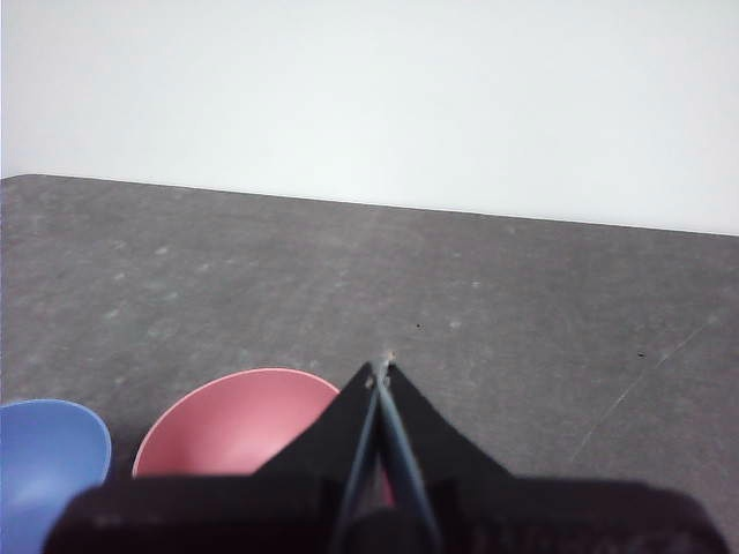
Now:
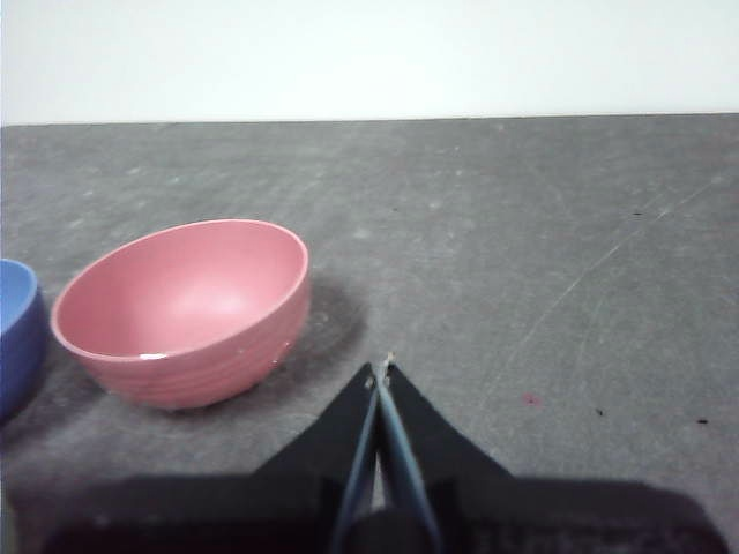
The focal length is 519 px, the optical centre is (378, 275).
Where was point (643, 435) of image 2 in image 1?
out of view
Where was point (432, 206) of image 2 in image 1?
[452, 325]
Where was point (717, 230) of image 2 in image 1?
[712, 383]
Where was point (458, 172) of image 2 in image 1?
[475, 284]
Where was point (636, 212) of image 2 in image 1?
[640, 354]
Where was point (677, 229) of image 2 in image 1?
[676, 378]
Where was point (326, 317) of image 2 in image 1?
hidden
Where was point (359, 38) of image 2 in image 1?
[384, 134]
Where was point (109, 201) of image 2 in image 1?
[141, 289]
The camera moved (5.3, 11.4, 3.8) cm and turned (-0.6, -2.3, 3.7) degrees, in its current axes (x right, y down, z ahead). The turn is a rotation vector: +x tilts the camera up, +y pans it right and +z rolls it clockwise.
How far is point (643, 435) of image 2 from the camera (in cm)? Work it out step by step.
In image 1: out of view, so can't triangulate
Estimated depth ≈ 28.1 cm
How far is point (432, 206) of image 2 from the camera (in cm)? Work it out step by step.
In image 1: (452, 325)
Lens distortion: small
Corrected for the turn = (452, 325) rotated by (0.6, 2.3, -3.7) degrees = (476, 314)
Disparity in y = 314 − 206 = 108 px
Pixels from centre = 314 − 275 = 39 px
Depth = (focal length × move down − pixels from centre × move ahead) / disparity = (519 × 11.4 − 39 × 3.8) / 108 = (5916.6 − 148.2) / 108 = 5768.4 / 108 = 53.4 cm
